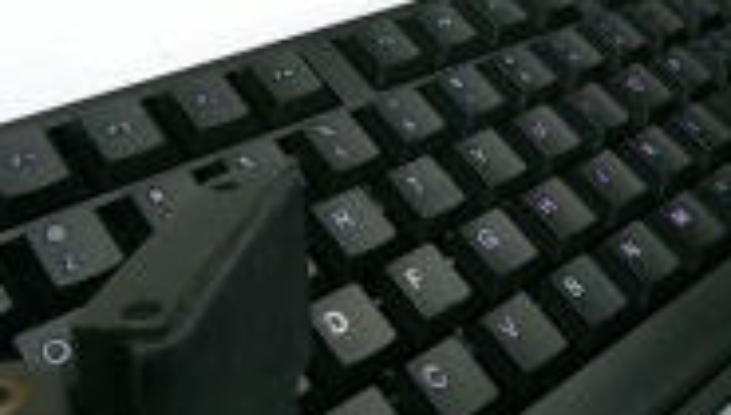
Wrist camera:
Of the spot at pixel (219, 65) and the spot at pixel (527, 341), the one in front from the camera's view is the spot at pixel (527, 341).
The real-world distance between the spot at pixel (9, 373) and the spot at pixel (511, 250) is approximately 11.5 cm.
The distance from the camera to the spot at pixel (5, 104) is 20.4 cm.
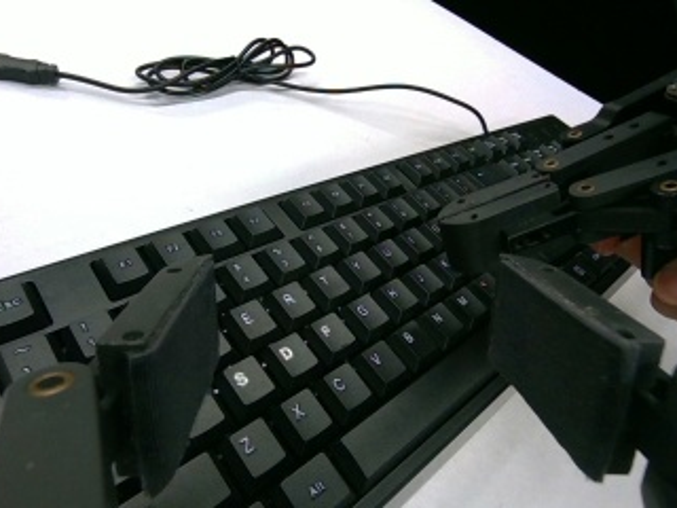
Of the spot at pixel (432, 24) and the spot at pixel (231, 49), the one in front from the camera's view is the spot at pixel (231, 49).
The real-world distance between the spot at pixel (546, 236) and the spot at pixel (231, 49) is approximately 28.4 cm.
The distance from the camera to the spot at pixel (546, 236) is 16.0 cm.
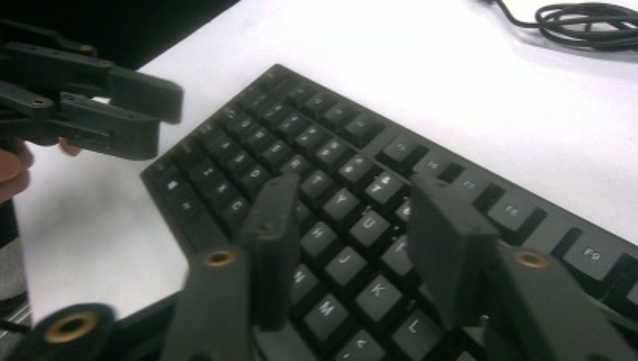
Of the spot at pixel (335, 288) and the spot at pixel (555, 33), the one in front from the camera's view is the spot at pixel (335, 288).
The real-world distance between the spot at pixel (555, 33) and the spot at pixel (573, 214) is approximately 13.7 cm.
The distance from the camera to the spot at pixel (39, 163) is 30.7 cm.
